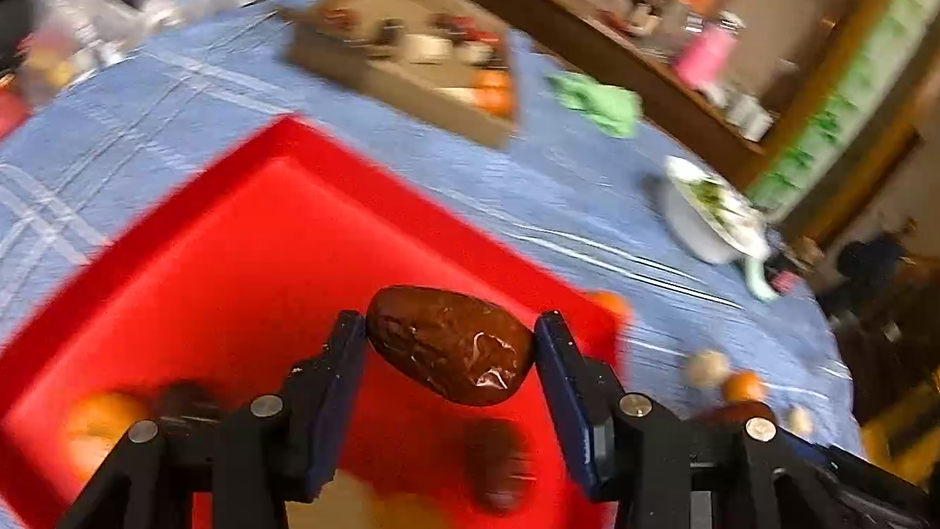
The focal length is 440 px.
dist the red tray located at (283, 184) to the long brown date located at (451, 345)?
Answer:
About 6.5 in.
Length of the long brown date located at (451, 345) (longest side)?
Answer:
About 1.9 in.
